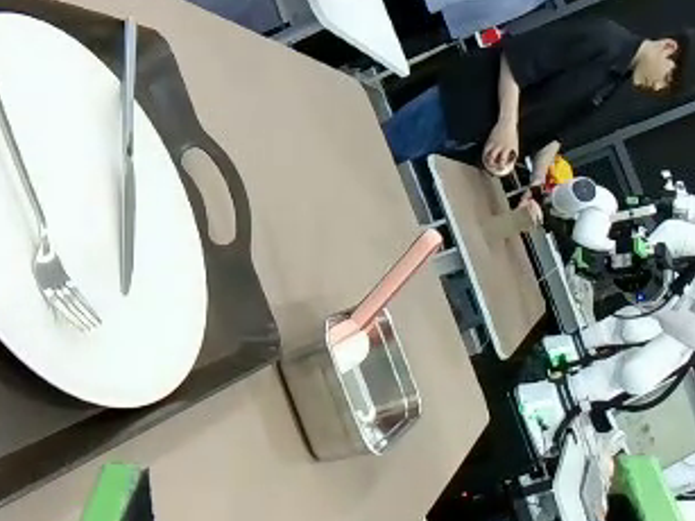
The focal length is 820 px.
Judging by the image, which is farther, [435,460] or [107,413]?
[435,460]

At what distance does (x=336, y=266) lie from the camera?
0.90 meters

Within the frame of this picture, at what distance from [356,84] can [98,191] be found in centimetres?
79.8

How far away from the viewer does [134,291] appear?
0.52 m

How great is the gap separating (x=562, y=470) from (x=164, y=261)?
6.567 ft

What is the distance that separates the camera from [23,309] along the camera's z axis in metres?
0.41

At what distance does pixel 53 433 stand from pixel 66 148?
184 mm

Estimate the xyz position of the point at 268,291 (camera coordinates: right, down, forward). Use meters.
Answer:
(-0.071, 0.027, 0.735)

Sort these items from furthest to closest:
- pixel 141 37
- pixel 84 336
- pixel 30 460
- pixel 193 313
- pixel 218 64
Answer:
1. pixel 218 64
2. pixel 141 37
3. pixel 193 313
4. pixel 84 336
5. pixel 30 460

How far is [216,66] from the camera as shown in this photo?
2.618 feet

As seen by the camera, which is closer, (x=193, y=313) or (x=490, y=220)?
(x=193, y=313)

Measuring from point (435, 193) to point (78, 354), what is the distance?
185.3 centimetres

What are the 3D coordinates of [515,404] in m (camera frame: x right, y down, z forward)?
(0.460, 0.397, 2.215)

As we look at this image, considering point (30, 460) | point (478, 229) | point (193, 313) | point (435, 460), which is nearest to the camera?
point (30, 460)

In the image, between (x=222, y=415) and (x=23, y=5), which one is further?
(x=222, y=415)

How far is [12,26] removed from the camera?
47.2cm

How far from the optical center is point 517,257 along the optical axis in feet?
9.13

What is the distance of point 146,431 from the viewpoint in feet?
1.55

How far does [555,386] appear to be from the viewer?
2258 mm

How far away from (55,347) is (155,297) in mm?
116

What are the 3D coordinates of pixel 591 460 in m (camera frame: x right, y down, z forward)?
(0.822, 0.679, 2.640)

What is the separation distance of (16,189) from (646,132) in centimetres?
463.1

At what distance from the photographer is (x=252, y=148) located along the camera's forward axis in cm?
80.9
